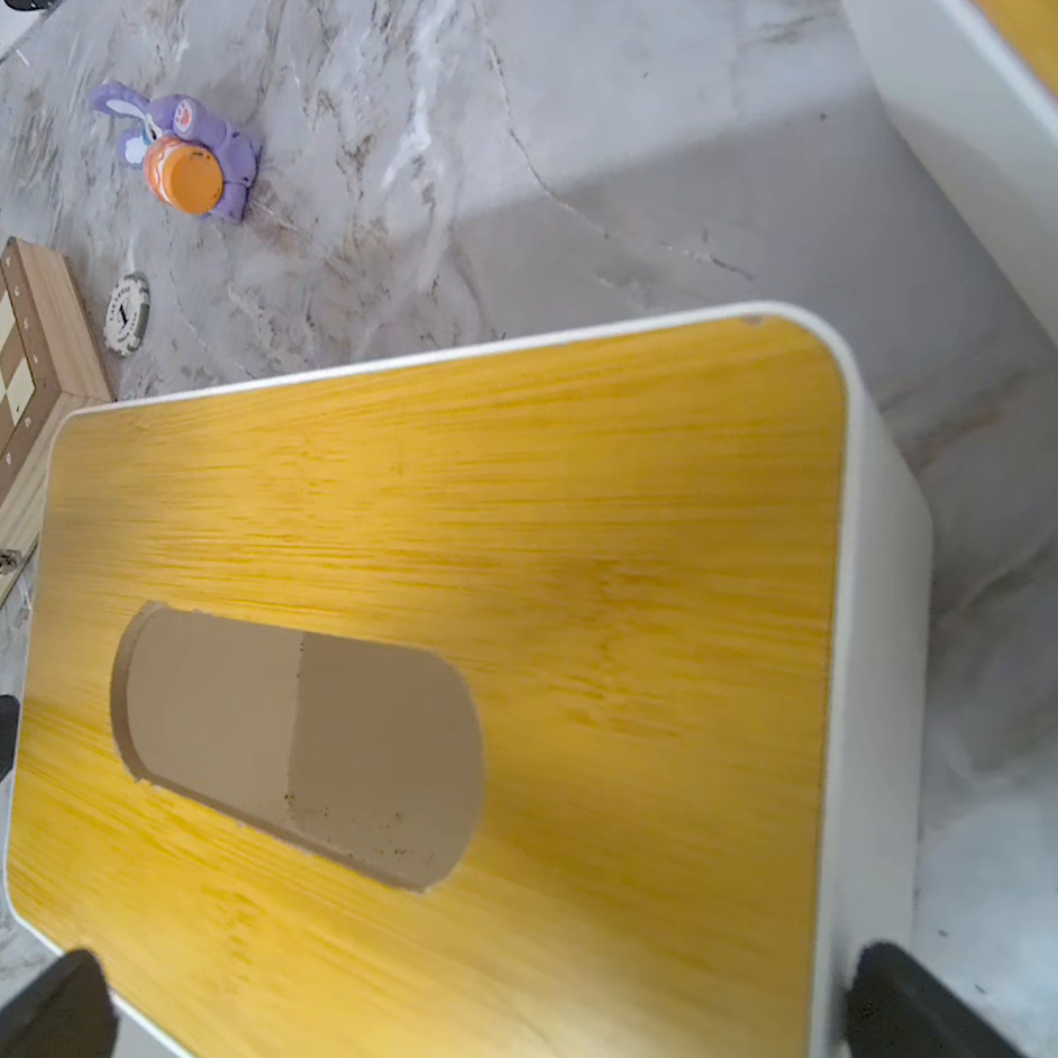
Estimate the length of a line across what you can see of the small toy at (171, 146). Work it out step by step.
Actual size ≈ 3.7 cm
Endpoints: (147, 184), (200, 103)
Apparent size = √((200 − 147)² + (184 − 103)²) = 97 px
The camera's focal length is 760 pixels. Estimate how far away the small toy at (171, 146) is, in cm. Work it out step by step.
Depth = focal length × actual size / apparent size = 760 × 3.7 / 97 = 29.0 cm
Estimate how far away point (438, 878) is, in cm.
11.0
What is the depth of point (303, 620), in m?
0.133
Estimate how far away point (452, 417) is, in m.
0.116
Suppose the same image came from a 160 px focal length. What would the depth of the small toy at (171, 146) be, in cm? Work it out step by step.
Depth = focal length × actual size / apparent size = 160 × 3.7 / 97 = 6.1 cm
